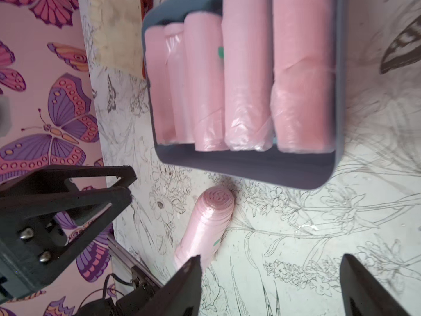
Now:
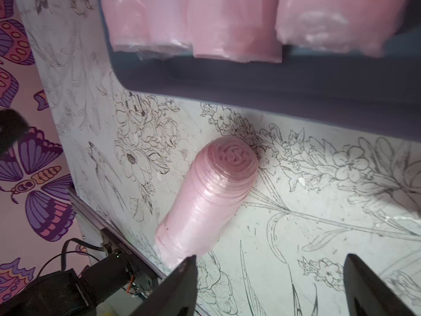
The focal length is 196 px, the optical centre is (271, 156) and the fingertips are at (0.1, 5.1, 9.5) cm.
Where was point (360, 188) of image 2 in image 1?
[284, 210]
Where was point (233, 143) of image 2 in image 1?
[219, 189]
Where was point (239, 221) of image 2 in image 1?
[228, 242]
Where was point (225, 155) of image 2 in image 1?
[213, 196]
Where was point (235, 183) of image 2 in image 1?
[218, 211]
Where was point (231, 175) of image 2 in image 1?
[215, 207]
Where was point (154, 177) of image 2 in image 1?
[175, 216]
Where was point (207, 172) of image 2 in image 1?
[202, 206]
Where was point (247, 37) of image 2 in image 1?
[216, 143]
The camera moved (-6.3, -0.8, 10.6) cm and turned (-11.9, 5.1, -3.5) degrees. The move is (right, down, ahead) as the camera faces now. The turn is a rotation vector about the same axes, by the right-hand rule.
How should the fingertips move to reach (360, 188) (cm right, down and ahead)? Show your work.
Match in image 1: (284, 210)
Lens distortion: small
Corrected for the turn = (284, 210) rotated by (11.9, -5.1, 3.5) degrees = (264, 168)
Disparity in x = 264 - 360 = -96 px
Pixels from centre = 264 - 271 = -7 px
Depth = (focal length * move right - pixels from centre * move ahead) / disparity = (196 * (-6.3) - (-7) * 10.6) / (-96) = (-1234.8 - (-74.2)) / (-96) = -1160.6 / (-96) = 12.1 cm
Right of the camera = (x - centre x) * depth / focal length = (360 - 271) * 12.1 / 196 = 5.5 cm
Down from the camera = (y - centre y) * depth / focal length = (188 - 156) * 12.1 / 196 = 2.0 cm
From the fingertips = (right, down, depth) - fingertips = (5.5, 2.0, 12.1) - (0.1, 5.1, 9.5) = (5.4, -3.1, 2.6) cm
Is that point where the fingertips would close? no
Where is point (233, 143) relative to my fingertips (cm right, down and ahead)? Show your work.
Match in image 1: (219, 189)
Lens distortion: small
Corrected for the turn = (219, 189) rotated by (11.9, -5.1, 3.5) degrees = (200, 145)
Disparity in x = 200 - 233 = -33 px
Pixels from centre = 200 - 271 = -71 px
Depth = (focal length * move right - pixels from centre * move ahead) / disparity = (196 * (-6.3) - (-71) * 10.6) / (-33) = (-1234.8 - (-752.6)) / (-33) = -482.2 / (-33) = 14.6 cm
Right of the camera = (x - centre x) * depth / focal length = (233 - 271) * 14.6 / 196 = -2.8 cm
Down from the camera = (y - centre y) * depth / focal length = (143 - 156) * 14.6 / 196 = -1.0 cm
From the fingertips = (right, down, depth) - fingertips = (-2.8, -1.0, 14.6) - (0.1, 5.1, 9.5) = (-2.9, -6.1, 5.1) cm
Is that point where the fingertips would close? no
